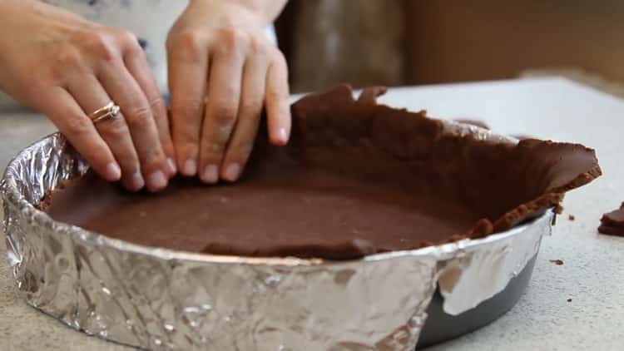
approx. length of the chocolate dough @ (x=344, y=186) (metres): 0.270
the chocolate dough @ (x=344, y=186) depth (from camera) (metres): 0.638
